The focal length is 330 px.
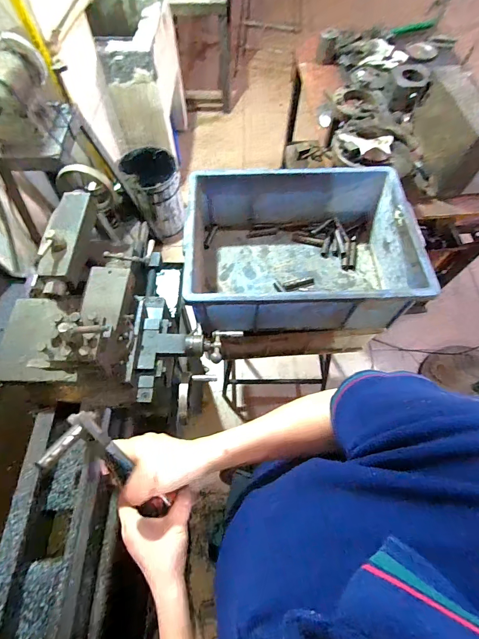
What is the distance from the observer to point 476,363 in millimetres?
1492

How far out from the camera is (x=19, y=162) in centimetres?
96.6

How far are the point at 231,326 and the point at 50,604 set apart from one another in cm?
52.7

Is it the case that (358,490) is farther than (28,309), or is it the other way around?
(28,309)

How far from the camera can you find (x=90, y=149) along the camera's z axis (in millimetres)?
1168

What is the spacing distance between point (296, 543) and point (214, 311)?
50.7cm

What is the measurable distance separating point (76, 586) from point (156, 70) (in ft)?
5.87

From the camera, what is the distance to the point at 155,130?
1662mm

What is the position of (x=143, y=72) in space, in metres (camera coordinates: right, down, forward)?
(-0.431, -1.109, 1.449)

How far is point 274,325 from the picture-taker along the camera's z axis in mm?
736

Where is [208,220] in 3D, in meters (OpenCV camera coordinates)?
(-0.082, -0.262, 0.856)

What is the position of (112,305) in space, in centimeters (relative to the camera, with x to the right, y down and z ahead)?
(-20.5, -2.4, 52.5)

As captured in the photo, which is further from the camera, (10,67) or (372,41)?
(372,41)

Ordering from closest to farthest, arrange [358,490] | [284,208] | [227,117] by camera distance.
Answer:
[358,490] < [284,208] < [227,117]

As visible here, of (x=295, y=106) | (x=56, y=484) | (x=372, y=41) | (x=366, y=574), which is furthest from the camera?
(x=295, y=106)

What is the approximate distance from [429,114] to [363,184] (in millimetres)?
442

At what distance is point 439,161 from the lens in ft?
3.11

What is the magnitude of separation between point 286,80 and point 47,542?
9.482ft

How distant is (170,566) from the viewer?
0.37 meters

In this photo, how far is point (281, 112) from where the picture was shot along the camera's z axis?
2.32m

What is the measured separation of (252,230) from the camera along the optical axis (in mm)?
870

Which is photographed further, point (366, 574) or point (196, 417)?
point (196, 417)

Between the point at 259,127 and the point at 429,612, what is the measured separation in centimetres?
254.2
